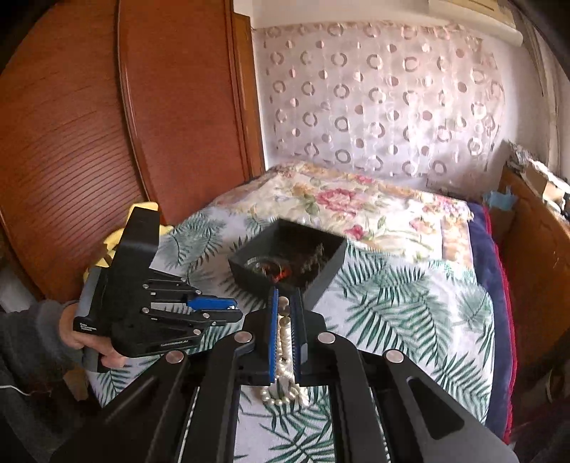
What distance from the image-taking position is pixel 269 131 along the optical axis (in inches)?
86.81

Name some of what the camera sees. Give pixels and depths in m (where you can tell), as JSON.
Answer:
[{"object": "wooden cupboard", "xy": [107, 125]}, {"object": "floral cover", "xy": [356, 203], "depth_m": 1.089}, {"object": "pearl necklace", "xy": [284, 335]}]

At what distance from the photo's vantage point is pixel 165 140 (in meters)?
0.860

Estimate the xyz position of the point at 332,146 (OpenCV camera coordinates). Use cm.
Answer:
(47.8, -91.4, 196.8)

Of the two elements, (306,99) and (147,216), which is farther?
(306,99)

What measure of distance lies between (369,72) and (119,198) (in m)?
2.016

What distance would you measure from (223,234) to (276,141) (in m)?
2.068

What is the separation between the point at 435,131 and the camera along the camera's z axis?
1.373m

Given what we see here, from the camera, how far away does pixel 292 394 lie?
197 millimetres

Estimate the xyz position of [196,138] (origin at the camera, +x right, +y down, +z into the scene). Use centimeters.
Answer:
(-46.7, -54.0, 101.8)

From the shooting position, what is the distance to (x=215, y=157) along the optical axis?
46.43 inches

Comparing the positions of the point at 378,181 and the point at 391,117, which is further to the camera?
the point at 391,117

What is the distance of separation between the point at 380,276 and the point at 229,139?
123.0 centimetres

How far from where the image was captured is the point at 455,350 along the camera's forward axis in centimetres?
19.6

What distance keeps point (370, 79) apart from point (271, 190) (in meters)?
1.380

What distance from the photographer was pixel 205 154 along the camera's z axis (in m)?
1.104

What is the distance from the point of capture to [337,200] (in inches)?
44.28

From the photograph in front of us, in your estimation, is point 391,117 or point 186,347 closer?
point 186,347
